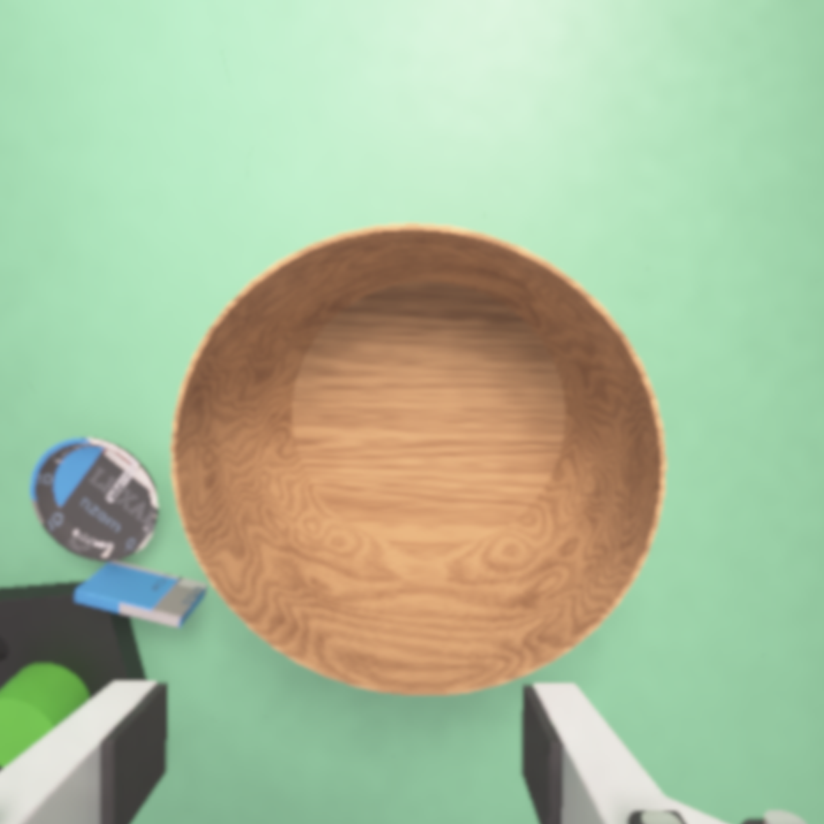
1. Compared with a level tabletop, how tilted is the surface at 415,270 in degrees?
66°.
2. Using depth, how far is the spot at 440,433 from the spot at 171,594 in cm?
15.9 cm.
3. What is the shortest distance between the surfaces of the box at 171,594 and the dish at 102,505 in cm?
0.5 cm.
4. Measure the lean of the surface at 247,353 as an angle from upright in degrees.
9°.
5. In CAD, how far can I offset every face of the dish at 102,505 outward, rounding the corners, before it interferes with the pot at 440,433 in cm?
6.4 cm.
